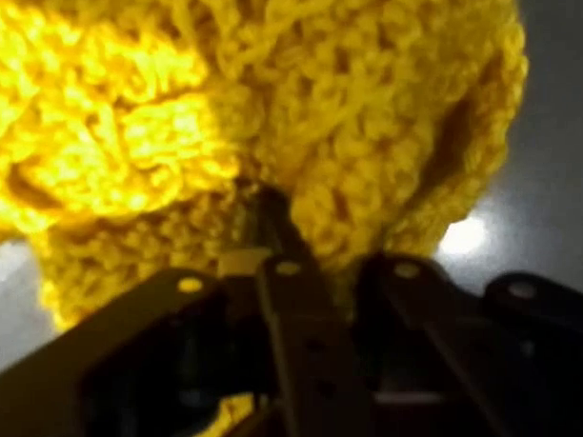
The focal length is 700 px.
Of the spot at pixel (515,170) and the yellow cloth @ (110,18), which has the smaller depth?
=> The yellow cloth @ (110,18).
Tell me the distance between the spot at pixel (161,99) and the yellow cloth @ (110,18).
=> 0.8 inches.
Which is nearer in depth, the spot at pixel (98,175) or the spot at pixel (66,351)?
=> The spot at pixel (66,351).
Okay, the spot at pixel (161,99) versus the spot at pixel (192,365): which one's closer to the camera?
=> The spot at pixel (192,365).
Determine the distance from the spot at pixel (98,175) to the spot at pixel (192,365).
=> 1.8 inches.
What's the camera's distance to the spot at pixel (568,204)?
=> 8.4 inches.
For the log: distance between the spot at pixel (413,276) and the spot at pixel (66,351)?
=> 2.5 inches.
